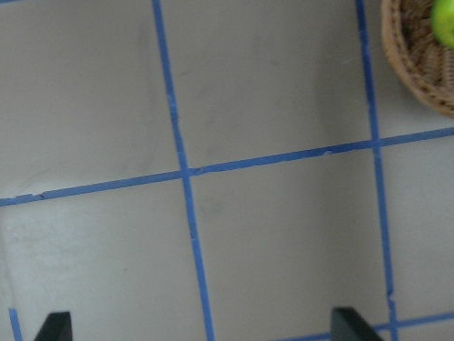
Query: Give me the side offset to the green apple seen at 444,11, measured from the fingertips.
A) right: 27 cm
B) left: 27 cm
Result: A)
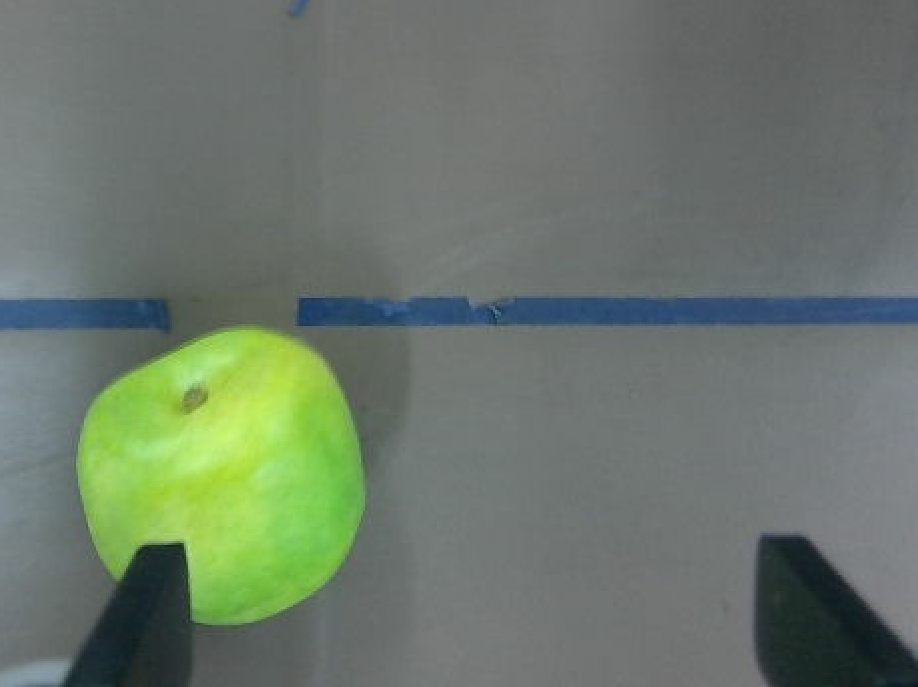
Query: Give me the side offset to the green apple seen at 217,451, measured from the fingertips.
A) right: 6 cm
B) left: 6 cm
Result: B)
